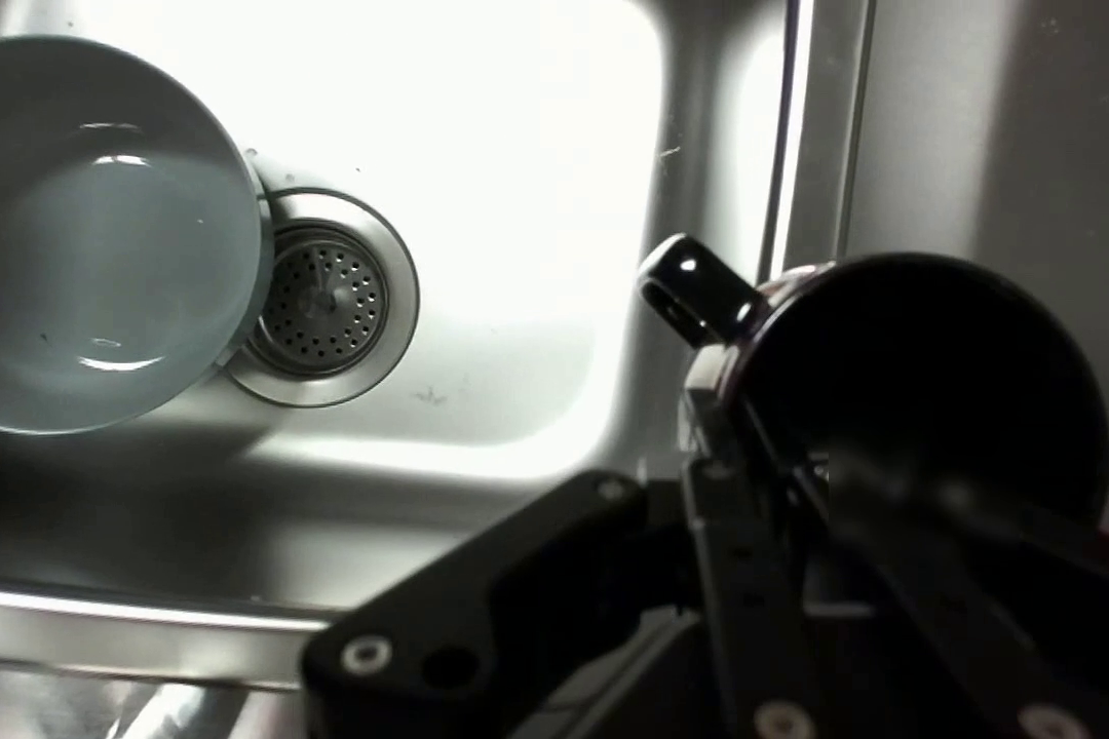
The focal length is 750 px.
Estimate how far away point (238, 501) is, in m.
0.409
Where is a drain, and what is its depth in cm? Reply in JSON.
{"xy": [321, 304], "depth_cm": 41.3}
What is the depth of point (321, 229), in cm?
41.4
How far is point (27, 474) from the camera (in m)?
0.390
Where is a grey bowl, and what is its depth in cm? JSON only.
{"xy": [90, 246], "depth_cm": 39.8}
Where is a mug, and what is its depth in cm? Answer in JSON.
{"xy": [927, 359], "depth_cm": 19.3}
